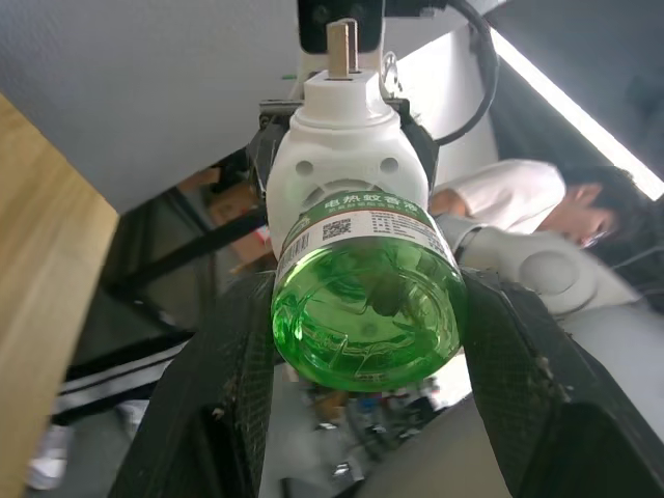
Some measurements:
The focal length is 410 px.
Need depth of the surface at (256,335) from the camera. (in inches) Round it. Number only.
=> 3
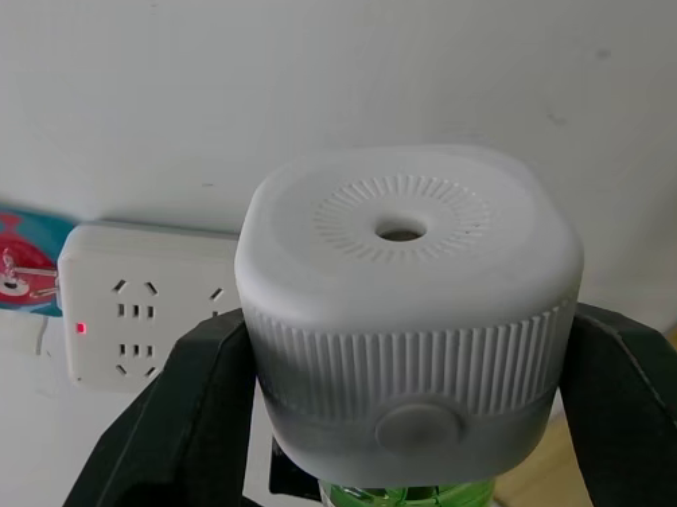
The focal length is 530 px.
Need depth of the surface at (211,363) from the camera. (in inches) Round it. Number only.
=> 3
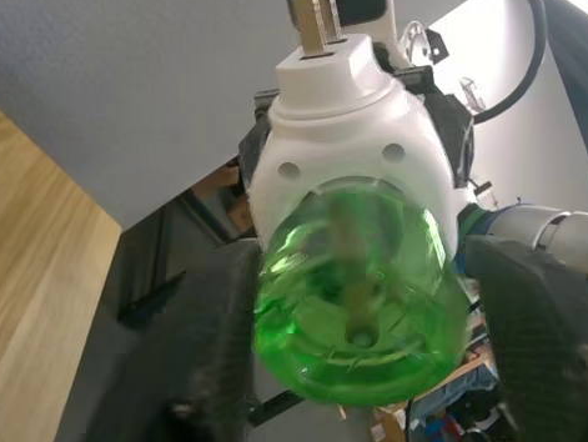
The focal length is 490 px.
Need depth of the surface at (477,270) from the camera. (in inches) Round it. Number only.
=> 4
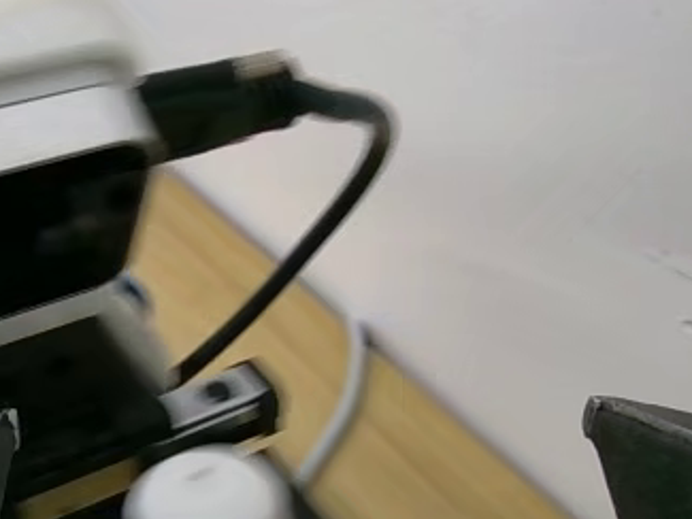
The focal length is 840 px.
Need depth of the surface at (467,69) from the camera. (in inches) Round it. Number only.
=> 12
